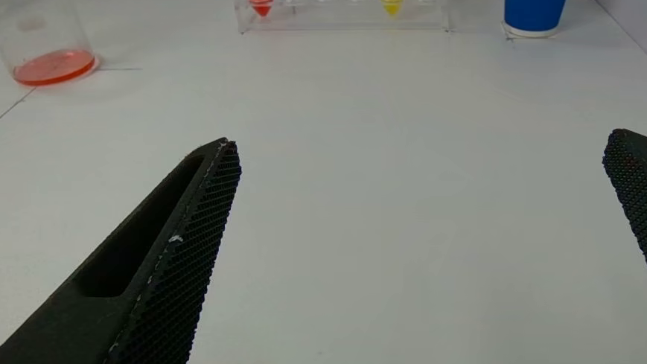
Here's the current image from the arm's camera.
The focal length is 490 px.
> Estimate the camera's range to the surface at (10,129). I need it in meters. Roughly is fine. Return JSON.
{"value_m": 0.43}
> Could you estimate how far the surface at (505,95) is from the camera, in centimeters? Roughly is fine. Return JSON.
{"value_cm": 41}
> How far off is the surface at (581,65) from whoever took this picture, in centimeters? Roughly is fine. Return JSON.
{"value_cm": 44}
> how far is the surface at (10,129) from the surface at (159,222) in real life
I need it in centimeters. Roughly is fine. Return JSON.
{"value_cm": 40}
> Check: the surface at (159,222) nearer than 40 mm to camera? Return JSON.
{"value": false}
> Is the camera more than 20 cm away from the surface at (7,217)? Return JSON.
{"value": true}
